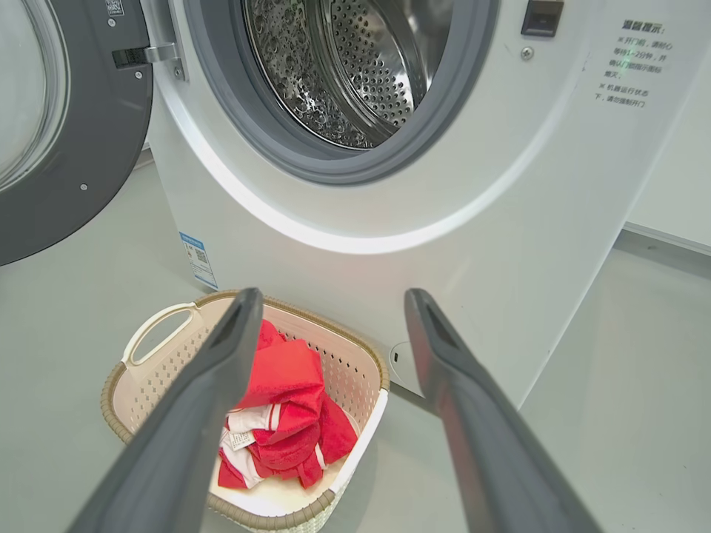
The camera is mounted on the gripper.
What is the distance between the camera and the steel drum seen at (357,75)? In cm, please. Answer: Roughly 69.8 centimetres.
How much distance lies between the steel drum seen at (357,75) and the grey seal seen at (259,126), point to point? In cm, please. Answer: Roughly 36.4 centimetres.
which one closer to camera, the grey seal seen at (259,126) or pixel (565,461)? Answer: The grey seal seen at (259,126).
